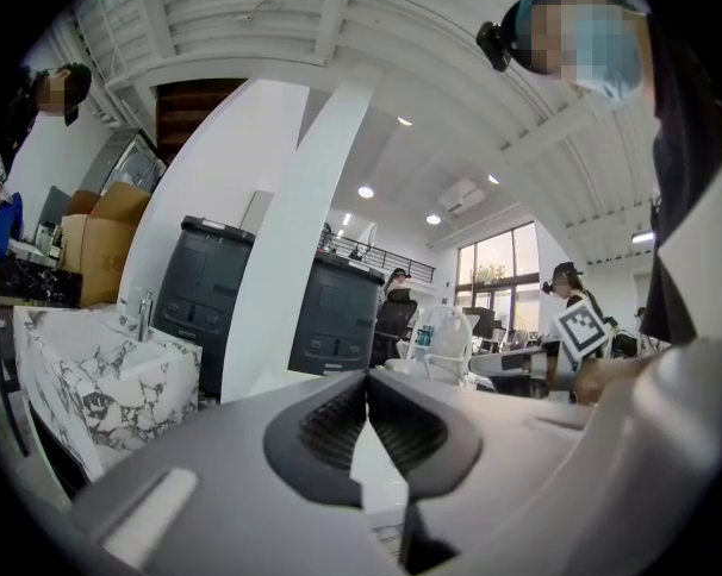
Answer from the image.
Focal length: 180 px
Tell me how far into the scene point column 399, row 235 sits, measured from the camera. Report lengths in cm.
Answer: I'd say 675.5 cm.
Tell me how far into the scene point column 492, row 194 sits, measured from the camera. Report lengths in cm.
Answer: I'd say 450.4 cm.
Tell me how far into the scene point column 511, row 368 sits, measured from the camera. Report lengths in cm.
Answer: I'd say 17.6 cm.
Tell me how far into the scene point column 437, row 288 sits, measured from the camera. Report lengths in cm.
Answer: I'd say 702.4 cm.
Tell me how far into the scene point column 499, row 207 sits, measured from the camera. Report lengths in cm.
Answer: I'd say 464.1 cm.
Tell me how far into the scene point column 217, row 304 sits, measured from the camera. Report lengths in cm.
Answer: I'd say 77.0 cm.
